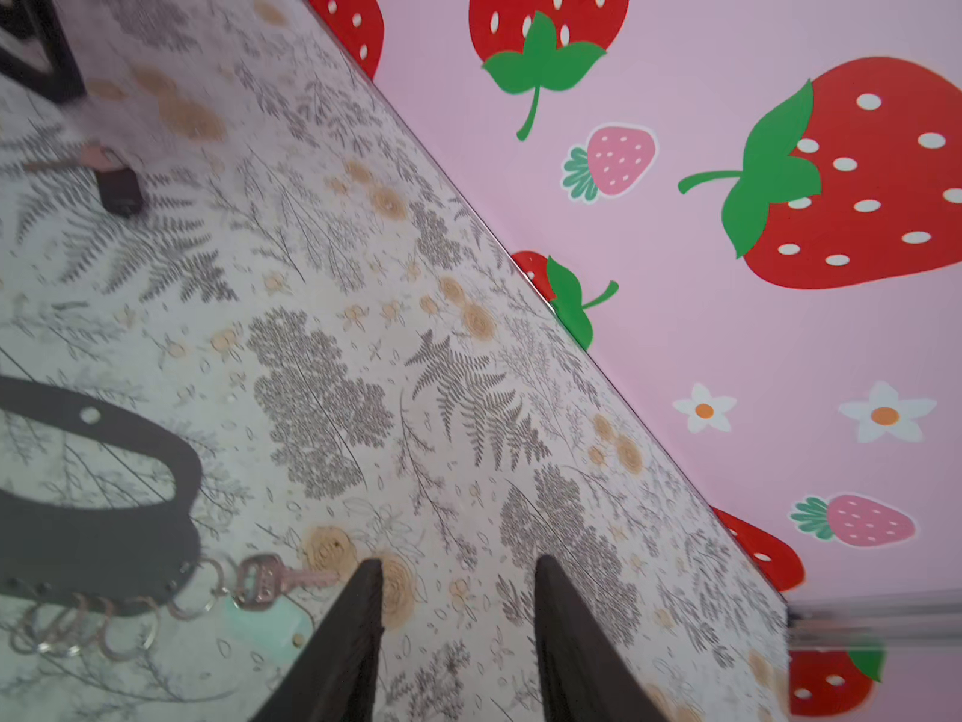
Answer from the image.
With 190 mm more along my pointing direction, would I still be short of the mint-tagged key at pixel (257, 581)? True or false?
False
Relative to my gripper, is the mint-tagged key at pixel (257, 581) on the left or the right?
Left, that's it.
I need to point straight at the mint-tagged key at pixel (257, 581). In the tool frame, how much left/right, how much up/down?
Go 106 mm left and 112 mm down.
